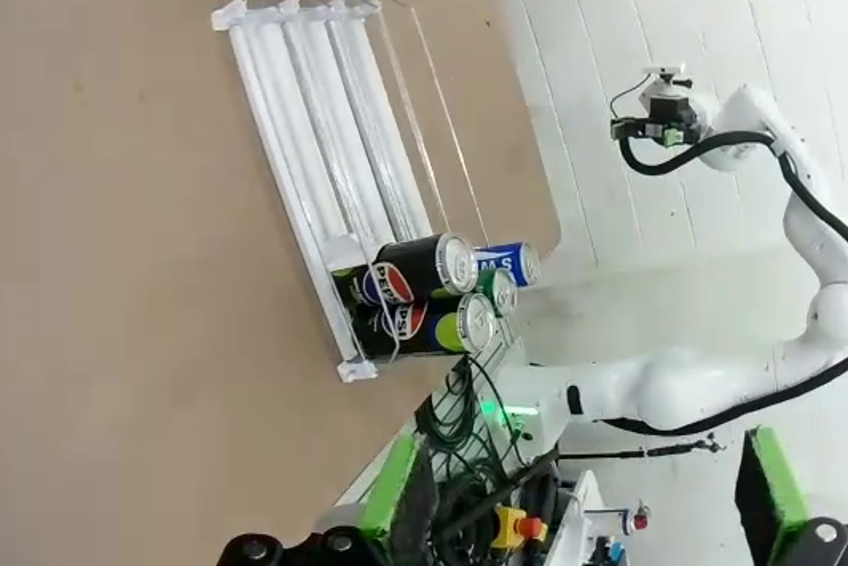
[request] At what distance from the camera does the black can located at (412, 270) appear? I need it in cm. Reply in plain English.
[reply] Along the camera's viewing axis, the black can located at (412, 270) is 49.5 cm out.
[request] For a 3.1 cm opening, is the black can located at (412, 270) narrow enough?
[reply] Nope.
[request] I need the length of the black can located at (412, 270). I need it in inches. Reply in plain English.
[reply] The maximum extent of the black can located at (412, 270) is roughly 5.3 in.
